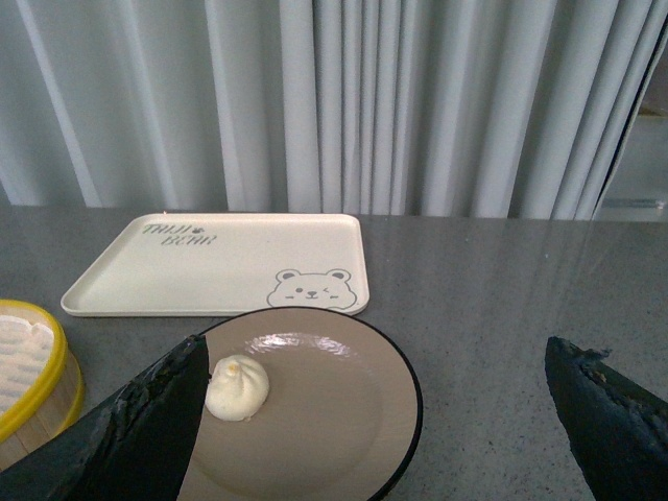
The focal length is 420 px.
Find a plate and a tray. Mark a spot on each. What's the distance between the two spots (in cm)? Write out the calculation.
Plate: pixel (332, 433), depth ≈ 33.9 cm
Tray: pixel (172, 265), depth ≈ 58.9 cm
Difference across the image ≈ 26.3 cm
Depth difference = 58.9 − 33.9 = 25.0 cm
Total distance = √(difference across the image² + depth difference²) = √(26.3² + 25.0²) = 36.3 cm
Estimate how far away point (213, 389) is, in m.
0.339
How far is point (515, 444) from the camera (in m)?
0.347
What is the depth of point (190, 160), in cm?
71.8
